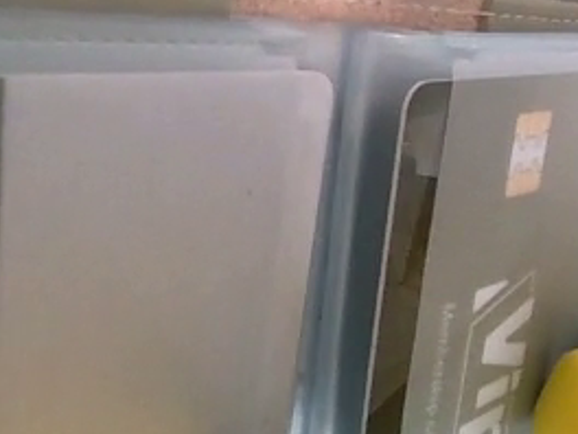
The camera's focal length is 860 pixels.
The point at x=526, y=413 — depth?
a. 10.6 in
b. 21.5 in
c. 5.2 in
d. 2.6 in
c
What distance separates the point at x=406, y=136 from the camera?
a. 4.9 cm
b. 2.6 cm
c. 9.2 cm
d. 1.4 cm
c
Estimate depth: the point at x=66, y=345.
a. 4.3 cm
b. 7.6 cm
b
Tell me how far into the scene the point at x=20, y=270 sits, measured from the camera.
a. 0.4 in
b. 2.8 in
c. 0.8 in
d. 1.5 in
b
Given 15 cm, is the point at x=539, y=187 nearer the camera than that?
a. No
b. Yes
b
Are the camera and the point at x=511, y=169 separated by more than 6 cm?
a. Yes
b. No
a
